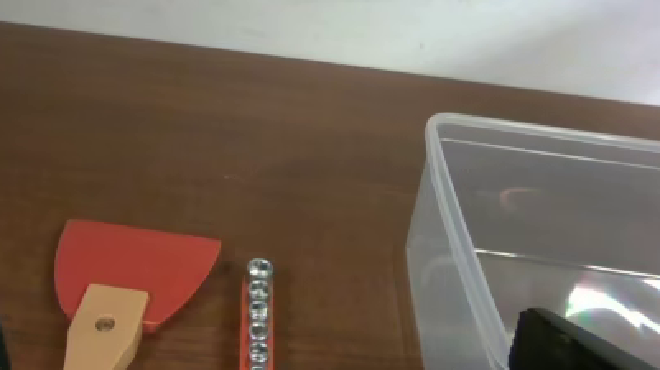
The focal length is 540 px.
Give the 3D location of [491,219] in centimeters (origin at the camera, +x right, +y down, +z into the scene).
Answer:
(10.5, 2.2, 37.3)

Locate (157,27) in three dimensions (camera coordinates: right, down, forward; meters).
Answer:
(-0.199, -0.182, 0.587)

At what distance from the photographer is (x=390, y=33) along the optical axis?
1.985 feet

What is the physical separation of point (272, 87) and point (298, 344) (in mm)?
311

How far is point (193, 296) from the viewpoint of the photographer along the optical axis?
311 mm

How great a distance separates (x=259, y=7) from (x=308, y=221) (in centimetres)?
30.1

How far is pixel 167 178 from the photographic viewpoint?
0.395m

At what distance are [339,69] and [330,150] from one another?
0.174 m

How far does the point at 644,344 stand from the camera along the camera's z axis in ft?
1.159

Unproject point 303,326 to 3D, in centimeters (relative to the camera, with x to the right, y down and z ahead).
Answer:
(-1.6, 8.1, 31.1)

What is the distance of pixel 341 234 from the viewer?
38.3 cm

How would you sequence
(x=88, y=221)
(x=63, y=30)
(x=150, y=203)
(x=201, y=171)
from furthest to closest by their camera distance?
(x=63, y=30)
(x=201, y=171)
(x=150, y=203)
(x=88, y=221)

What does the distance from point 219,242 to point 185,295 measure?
0.047 metres

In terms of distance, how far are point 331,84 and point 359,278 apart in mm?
281

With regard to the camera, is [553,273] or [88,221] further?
[553,273]

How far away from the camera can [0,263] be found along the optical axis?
0.982 ft

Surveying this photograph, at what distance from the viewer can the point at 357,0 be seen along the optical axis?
0.581m

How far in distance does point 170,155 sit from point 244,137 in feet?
0.233

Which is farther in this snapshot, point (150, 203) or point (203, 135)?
point (203, 135)

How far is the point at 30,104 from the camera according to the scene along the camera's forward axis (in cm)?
44.2

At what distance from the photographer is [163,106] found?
0.480 m

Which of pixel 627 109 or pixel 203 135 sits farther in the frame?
pixel 627 109

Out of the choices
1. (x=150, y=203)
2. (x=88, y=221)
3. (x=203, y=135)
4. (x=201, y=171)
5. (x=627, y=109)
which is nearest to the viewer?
(x=88, y=221)
